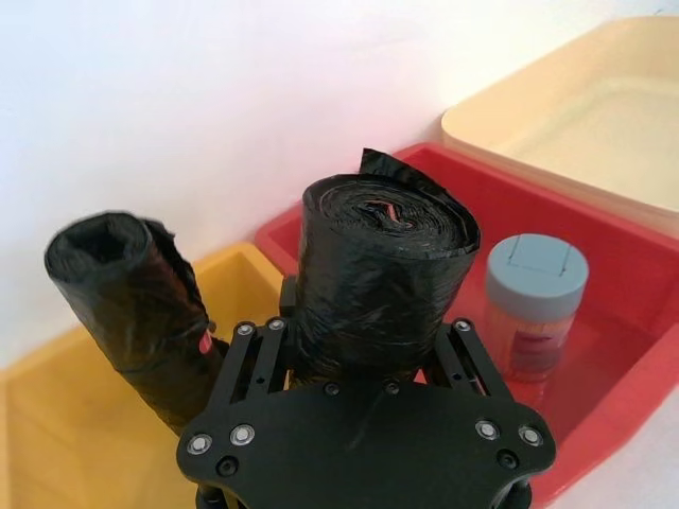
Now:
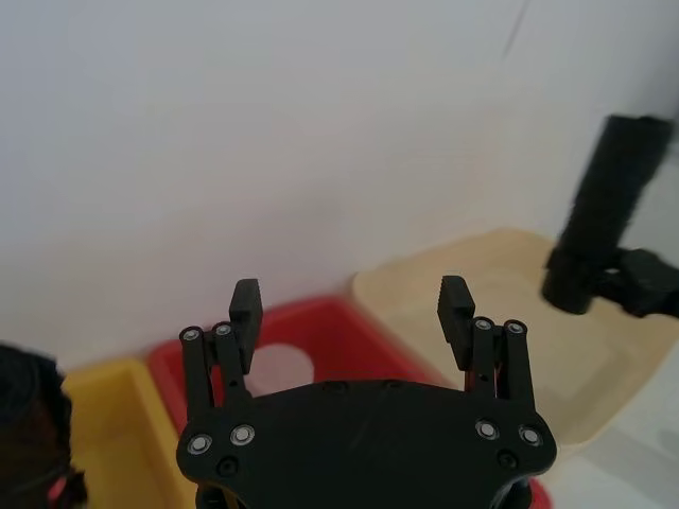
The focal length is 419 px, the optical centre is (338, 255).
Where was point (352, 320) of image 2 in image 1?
[445, 158]
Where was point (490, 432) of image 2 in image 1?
on the gripper
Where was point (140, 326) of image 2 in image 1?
[236, 208]
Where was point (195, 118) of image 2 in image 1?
out of view
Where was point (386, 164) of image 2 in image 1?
out of view
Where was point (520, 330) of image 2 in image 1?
on the gripper
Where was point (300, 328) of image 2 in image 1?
hidden
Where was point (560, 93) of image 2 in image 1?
out of view
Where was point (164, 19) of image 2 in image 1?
out of view
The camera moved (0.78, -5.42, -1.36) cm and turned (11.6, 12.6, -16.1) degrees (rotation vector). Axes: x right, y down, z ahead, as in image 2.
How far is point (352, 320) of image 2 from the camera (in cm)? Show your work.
In image 1: (445, 158)
Lens distortion: small
Corrected for the turn = (445, 158) rotated by (-11.6, -12.6, 16.1) degrees = (360, 264)
Disparity in y = 264 − 320 = -56 px
Pixels from centre = 264 − 255 = 9 px
Depth = (focal length × move down − pixels from centre × move ahead) ÷ disparity = (419 × (-5.42) − 9 × (-1.36)) ÷ (-56) = (-2270.98 − (-12.24)) ÷ (-56) = -2258.74 ÷ (-56) = 40.3 cm
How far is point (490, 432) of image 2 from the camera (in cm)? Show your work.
In image 1: it moves with the camera, so can't triangulate
Depth ≈ 10.4 cm
